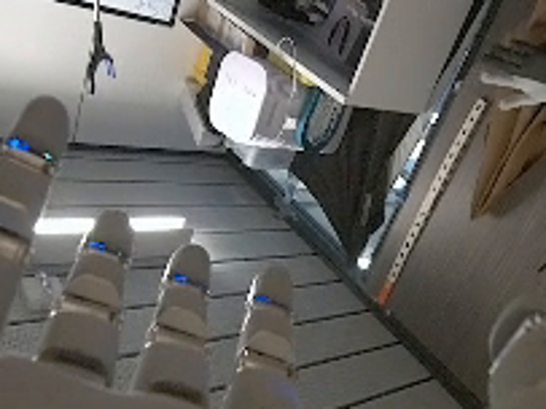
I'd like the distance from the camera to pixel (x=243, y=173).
Around 3199 mm

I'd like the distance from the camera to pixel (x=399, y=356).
Around 2351 mm

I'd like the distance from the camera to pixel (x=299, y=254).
Around 2729 mm

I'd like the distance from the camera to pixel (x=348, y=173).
Around 2617 mm

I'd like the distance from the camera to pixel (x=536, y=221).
Around 2017 mm

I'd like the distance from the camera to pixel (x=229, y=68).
Around 2359 mm

